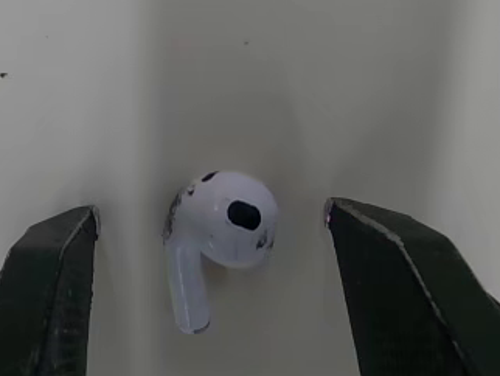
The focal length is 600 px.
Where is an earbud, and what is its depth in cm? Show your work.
Location: (222, 218)
Opposite edges: (169, 288), (258, 182)
Size in pixels = √((258 - 169)² + (288 - 182)²) = 138 px
Actual size ≈ 2.3 cm
Depth = focal length · actual size / size in pixels = 600 · 2.3 / 138 = 10.0 cm
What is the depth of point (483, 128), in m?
0.103
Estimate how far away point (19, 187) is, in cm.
10.2
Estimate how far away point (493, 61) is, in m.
0.100
